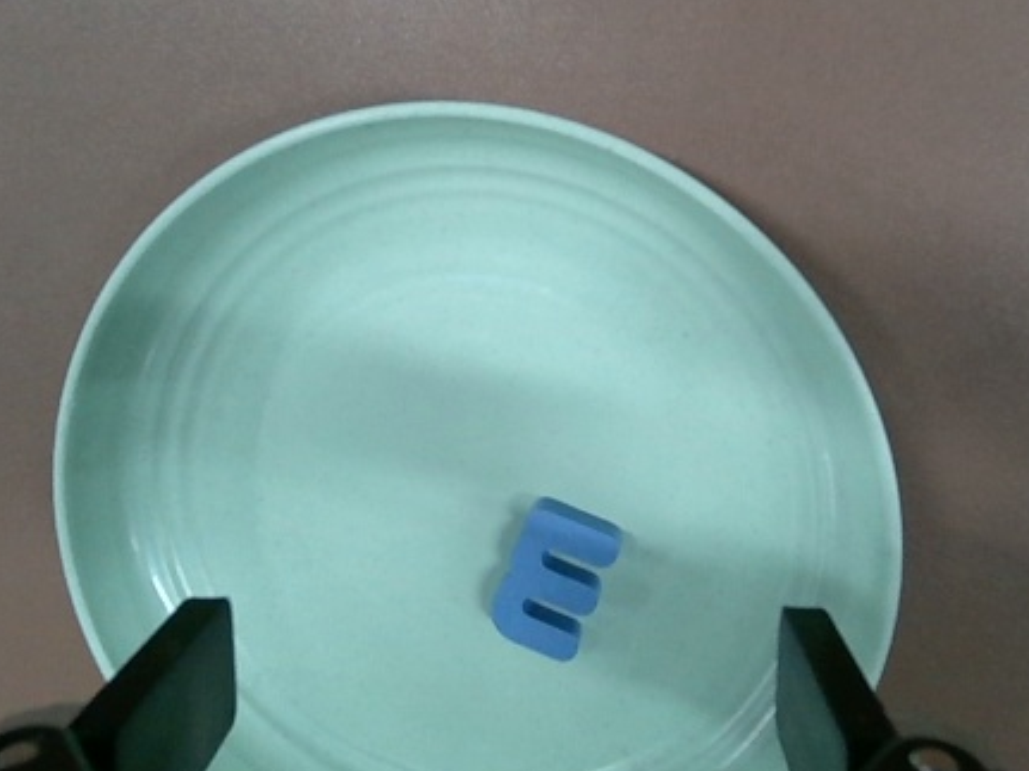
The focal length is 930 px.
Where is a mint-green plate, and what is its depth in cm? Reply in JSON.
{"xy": [419, 321], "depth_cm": 22.9}
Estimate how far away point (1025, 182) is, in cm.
20.7
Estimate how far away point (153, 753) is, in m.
0.122
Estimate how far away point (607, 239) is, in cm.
21.6
